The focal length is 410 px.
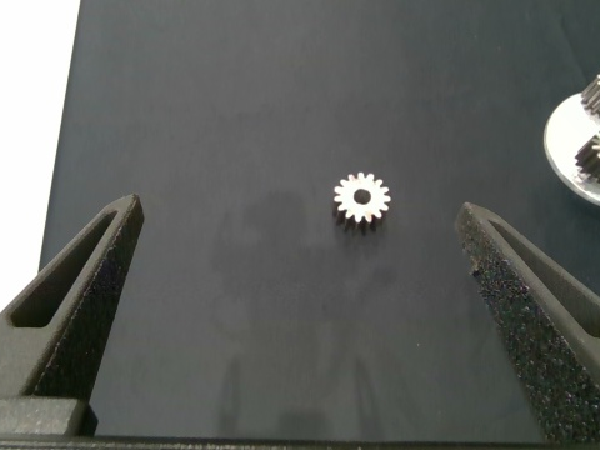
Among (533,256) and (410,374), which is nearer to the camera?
(533,256)

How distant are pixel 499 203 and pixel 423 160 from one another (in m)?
0.083

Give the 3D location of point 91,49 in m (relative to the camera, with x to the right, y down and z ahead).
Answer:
(-0.262, -0.221, 0.487)

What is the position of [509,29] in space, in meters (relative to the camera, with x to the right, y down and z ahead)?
(0.247, -0.232, 0.499)

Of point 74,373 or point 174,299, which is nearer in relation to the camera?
point 74,373

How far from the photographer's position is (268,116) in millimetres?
451

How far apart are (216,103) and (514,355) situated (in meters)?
0.422

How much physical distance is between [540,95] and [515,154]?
0.278 feet

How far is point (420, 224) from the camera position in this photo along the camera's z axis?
403mm

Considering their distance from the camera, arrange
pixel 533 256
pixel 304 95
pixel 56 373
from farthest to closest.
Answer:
pixel 304 95 > pixel 533 256 > pixel 56 373

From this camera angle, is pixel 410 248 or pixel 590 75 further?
pixel 590 75

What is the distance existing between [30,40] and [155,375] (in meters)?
0.460

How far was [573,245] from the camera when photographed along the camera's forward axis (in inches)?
15.59

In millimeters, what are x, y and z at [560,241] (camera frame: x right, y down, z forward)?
(242, 16, 397)

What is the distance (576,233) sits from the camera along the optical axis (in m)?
0.401

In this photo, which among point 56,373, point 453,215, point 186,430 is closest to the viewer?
point 56,373

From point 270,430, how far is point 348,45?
0.424 meters

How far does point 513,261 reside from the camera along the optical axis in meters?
0.101

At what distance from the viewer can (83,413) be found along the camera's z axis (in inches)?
2.44

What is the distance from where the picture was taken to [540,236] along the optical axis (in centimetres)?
39.9

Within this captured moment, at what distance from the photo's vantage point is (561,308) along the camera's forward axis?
0.089 metres

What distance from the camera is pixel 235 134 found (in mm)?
442

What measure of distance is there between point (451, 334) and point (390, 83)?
278 millimetres
